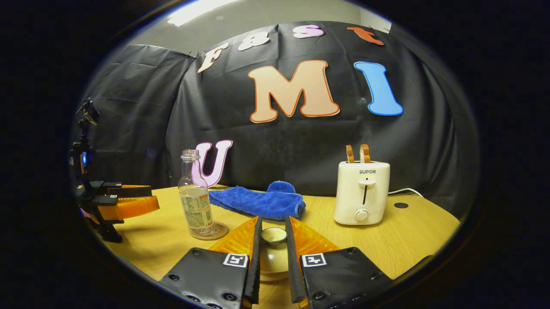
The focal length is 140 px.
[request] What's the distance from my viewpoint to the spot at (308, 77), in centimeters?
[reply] I'd estimate 50 centimeters.
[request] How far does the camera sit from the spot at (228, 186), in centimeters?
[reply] The camera is 72 centimeters from the spot at (228, 186).
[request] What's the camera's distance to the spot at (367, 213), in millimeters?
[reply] 226 millimeters or so.
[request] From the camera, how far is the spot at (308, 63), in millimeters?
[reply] Maybe 489 millimeters.
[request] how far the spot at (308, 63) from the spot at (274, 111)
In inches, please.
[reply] Looks like 13 inches.
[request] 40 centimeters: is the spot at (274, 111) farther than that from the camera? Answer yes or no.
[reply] yes
